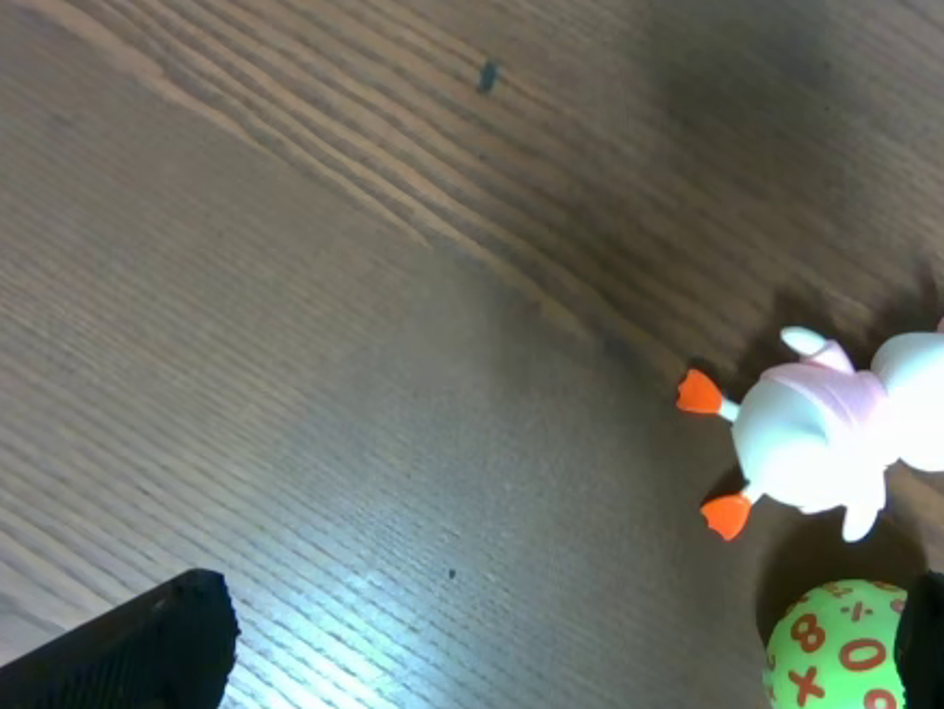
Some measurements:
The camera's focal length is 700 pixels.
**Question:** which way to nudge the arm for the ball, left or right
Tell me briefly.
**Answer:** Should be right.

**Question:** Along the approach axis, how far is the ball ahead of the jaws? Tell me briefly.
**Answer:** Roughly 80mm.

